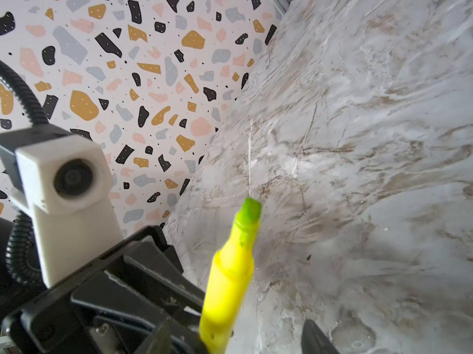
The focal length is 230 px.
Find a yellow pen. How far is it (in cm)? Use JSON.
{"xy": [232, 265], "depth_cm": 7.8}
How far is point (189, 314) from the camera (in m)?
0.13
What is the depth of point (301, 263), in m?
0.25
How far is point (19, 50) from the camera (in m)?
0.49
